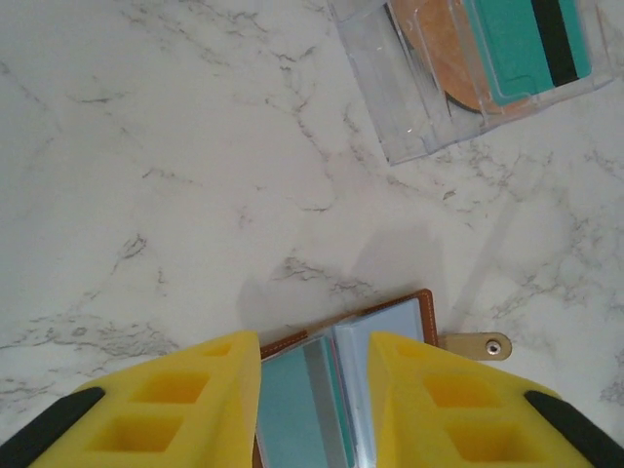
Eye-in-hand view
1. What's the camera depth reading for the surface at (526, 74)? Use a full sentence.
Measured from the camera, the surface at (526, 74) is 233 millimetres away.
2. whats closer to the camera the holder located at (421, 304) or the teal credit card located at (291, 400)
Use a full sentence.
Out of the holder located at (421, 304) and the teal credit card located at (291, 400), closest to the camera is the teal credit card.
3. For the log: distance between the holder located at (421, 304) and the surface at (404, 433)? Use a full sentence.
Going straight from the holder located at (421, 304) to the surface at (404, 433) covers 214 millimetres.
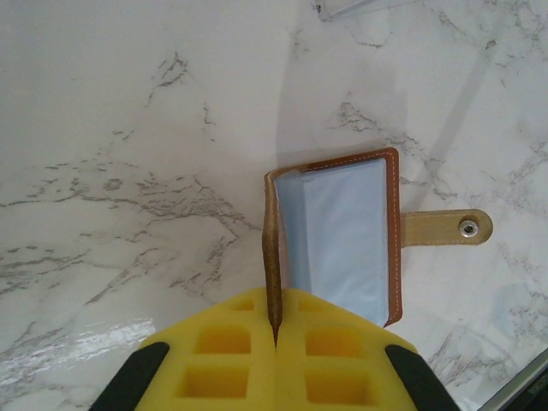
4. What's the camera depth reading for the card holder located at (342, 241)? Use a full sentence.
Measured from the camera, the card holder located at (342, 241) is 167 millimetres away.
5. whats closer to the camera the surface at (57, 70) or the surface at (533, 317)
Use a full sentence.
Out of the surface at (57, 70) and the surface at (533, 317), closest to the camera is the surface at (57, 70).
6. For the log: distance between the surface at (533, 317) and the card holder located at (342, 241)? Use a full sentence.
Going straight from the surface at (533, 317) to the card holder located at (342, 241) covers 319 millimetres.
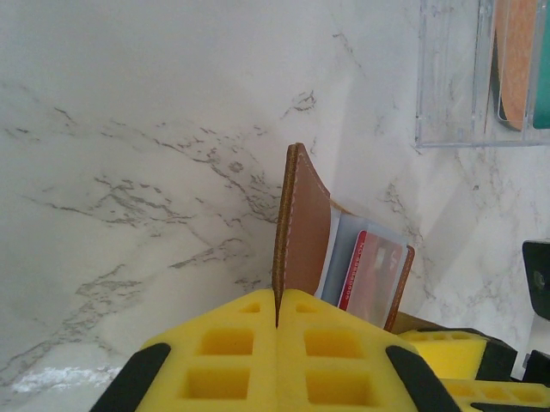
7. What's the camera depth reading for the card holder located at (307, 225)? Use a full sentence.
Measured from the camera, the card holder located at (307, 225) is 116 millimetres away.
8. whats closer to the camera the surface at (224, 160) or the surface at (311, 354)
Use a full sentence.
Out of the surface at (224, 160) and the surface at (311, 354), closest to the camera is the surface at (311, 354).
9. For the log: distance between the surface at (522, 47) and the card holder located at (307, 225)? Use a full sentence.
Going straight from the surface at (522, 47) to the card holder located at (307, 225) covers 320 millimetres.
